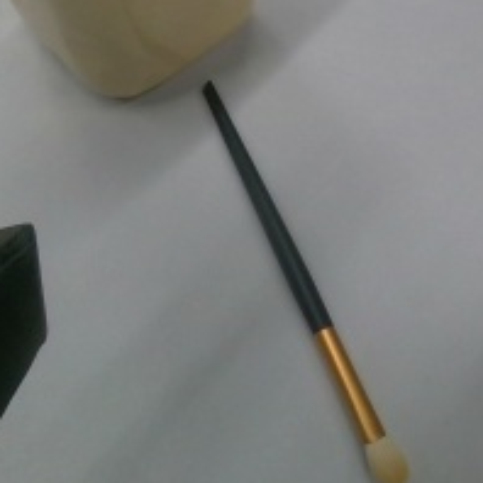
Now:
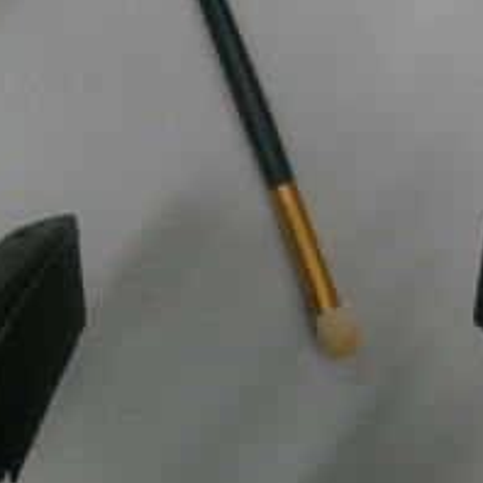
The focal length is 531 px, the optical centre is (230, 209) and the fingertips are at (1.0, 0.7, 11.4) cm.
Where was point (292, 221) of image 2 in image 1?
[334, 359]
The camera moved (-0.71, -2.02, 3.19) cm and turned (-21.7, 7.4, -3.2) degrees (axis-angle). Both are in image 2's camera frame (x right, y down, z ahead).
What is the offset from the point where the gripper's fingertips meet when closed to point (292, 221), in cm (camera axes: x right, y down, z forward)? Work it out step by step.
In image 1: (334, 359)
Lens distortion: small
Corrected for the turn = (334, 359) rotated by (21.7, -7.4, 3.2) degrees = (259, 156)
Shift in y = 156 − 221 = -65 px
Pixels from centre = 156 − 209 = -53 px
Depth = (focal length × move down − pixels from centre × move ahead) ÷ shift = (531 × (-2.02) − (-53) × 3.19) ÷ (-65) = (-1072.62 − (-169.07)) ÷ (-65) = -903.55 ÷ (-65) = 13.9 cm
Right of the camera = (x − centre x) × depth ÷ focal length = (292 − 230) × 13.9 ÷ 531 = 1.6 cm
Down from the camera = (y − centre y) × depth ÷ focal length = (221 − 209) × 13.9 ÷ 531 = 0.3 cm
From the fingertips = (right, down, depth) − fingertips = (1.6, 0.3, 13.9) − (1.0, 0.7, 11.4) = (0.6, -0.4, 2.5) cm
Between the fingers? no
